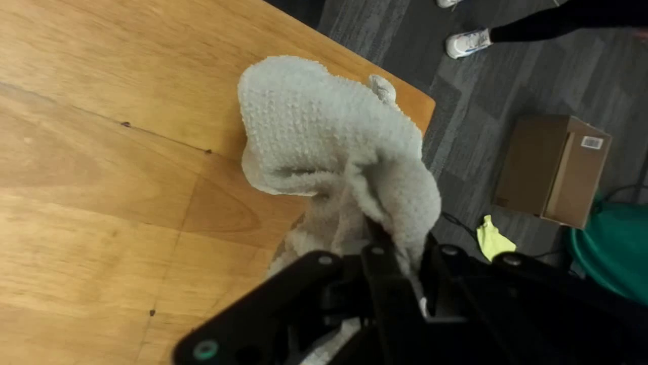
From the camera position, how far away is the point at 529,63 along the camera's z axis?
1.971m

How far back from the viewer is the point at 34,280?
29.3cm

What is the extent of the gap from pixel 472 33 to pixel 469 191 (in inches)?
31.00

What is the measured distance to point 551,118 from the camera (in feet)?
6.126

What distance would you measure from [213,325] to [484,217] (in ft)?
7.103

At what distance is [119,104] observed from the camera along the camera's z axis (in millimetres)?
298

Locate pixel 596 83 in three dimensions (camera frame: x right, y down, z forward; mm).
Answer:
(1651, -618, 2267)

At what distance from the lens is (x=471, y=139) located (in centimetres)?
188.9

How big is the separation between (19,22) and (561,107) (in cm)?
249.6

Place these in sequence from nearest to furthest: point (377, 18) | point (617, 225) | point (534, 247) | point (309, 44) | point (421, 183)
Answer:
point (421, 183)
point (309, 44)
point (377, 18)
point (617, 225)
point (534, 247)

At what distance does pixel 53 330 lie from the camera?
30.6 centimetres

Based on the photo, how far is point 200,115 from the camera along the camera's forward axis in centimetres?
32.7

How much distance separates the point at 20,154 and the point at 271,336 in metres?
0.288

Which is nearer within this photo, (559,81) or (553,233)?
(559,81)

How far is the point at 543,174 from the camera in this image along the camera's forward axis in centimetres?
185.7

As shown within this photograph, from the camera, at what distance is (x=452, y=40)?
163.3 centimetres

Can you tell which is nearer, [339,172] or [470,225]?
[339,172]

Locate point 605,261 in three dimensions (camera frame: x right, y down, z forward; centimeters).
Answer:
(158.6, 43.3, 210.7)

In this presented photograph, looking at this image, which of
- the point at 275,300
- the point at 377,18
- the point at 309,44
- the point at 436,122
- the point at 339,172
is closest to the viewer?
the point at 275,300

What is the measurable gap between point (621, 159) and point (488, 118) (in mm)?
1363

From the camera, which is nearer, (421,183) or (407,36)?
(421,183)

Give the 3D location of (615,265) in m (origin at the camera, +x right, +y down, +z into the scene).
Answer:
(1.605, 0.445, 2.054)

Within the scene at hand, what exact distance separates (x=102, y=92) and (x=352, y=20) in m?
1.333
